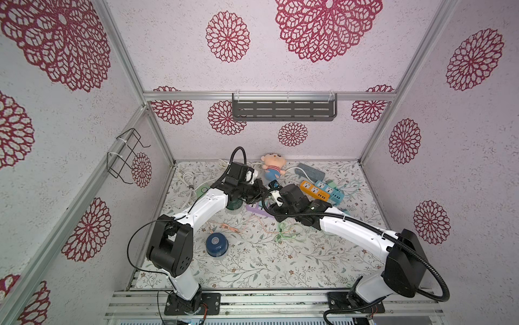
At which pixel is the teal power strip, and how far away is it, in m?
(336, 195), 1.042 m
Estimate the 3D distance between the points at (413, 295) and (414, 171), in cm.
62.9
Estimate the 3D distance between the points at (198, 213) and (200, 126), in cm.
69.9
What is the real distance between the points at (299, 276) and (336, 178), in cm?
59.8
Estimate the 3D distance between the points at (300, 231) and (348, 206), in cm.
29.9
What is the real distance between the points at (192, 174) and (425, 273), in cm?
106.3
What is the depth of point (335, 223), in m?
0.539
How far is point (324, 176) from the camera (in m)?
1.144
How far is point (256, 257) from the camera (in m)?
0.869
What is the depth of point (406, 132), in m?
0.922
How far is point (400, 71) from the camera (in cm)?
87.8
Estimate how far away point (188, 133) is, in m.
1.124
